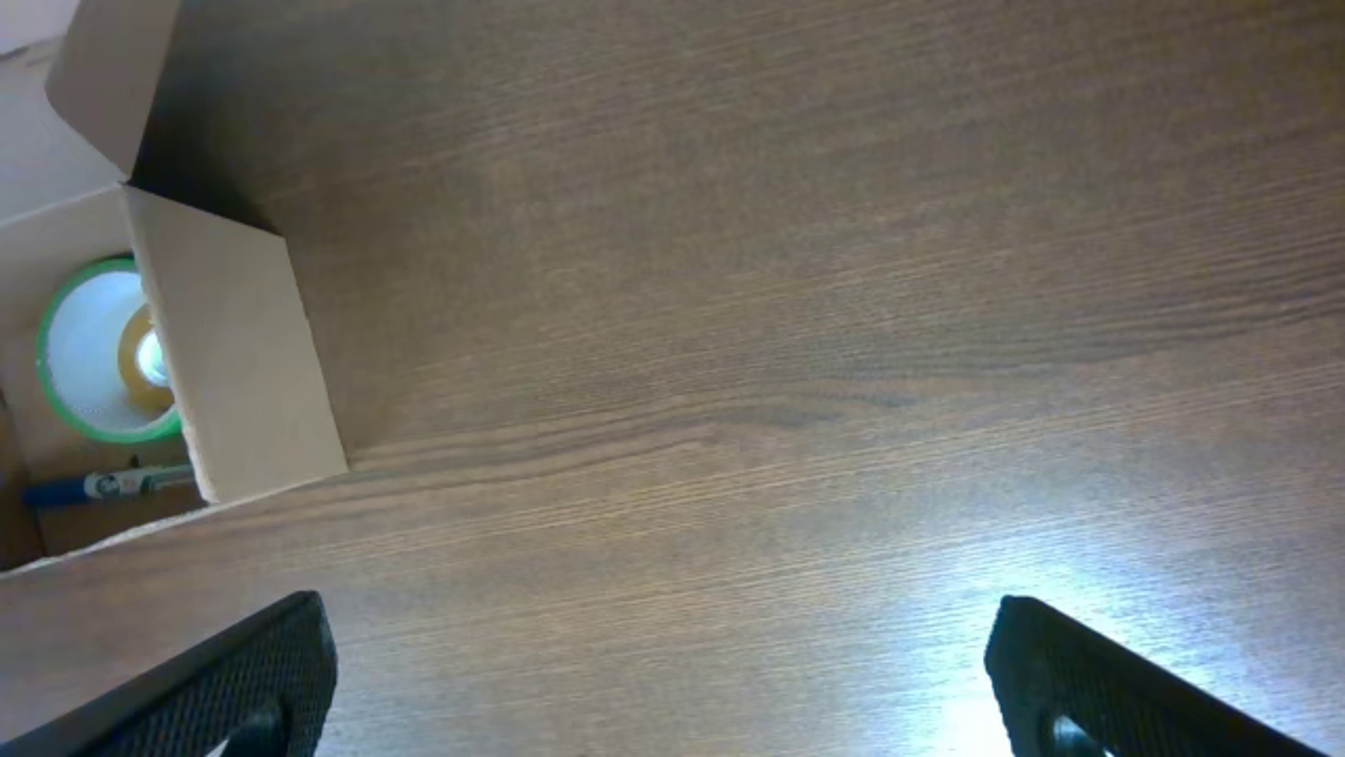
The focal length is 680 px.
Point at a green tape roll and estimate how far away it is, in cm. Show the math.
Pixel: (95, 305)
Edges: (75, 275), (123, 443)
Size in the image = sqrt((123 - 75)^2 + (443 - 275)^2) = 175 px
True size: about 8.5 cm
Distance = focal length * true size / size in the image = 680 * 8.5 / 175 = 33.0 cm
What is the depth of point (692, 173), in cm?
35.8
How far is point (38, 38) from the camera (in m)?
0.334
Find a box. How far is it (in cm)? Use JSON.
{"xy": [259, 442], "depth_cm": 31.2}
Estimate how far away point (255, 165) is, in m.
0.379
